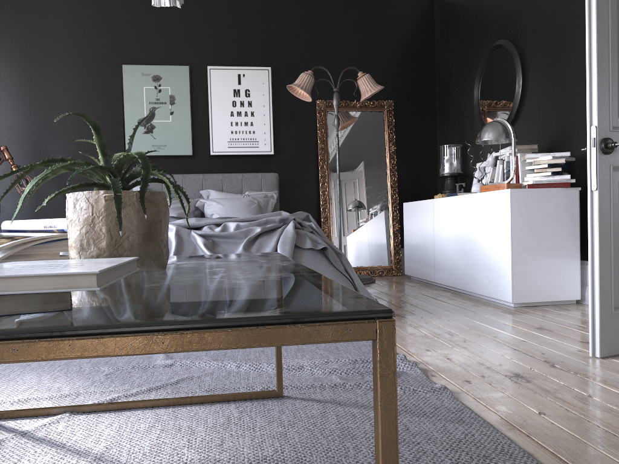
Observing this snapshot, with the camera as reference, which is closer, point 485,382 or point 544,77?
point 485,382

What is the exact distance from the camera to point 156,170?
4.24ft

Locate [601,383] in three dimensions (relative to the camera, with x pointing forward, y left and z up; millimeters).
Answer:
(2140, -1167, -562)

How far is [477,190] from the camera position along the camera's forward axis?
200 inches

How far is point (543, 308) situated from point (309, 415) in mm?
2725

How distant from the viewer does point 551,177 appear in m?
4.02

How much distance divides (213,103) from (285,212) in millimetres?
2702

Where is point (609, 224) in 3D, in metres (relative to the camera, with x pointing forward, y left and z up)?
(2.50, -1.40, 0.09)

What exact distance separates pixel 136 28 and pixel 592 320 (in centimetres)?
580

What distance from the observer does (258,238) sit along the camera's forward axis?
3873mm

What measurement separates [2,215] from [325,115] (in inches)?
155

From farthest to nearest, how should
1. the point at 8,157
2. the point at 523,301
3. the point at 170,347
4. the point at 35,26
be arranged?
the point at 35,26 → the point at 8,157 → the point at 523,301 → the point at 170,347

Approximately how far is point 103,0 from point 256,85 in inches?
78.6

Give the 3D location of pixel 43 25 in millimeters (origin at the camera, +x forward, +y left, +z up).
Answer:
(6123, 3035, 2481)

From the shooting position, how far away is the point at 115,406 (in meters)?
1.96

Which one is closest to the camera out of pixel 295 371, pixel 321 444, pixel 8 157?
pixel 321 444

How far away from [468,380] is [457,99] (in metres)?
4.71

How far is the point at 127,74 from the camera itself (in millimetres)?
6229

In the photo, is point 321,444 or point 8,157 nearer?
point 321,444

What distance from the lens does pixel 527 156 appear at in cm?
406

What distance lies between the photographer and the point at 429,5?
22.4ft

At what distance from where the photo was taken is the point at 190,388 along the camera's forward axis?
2205 millimetres
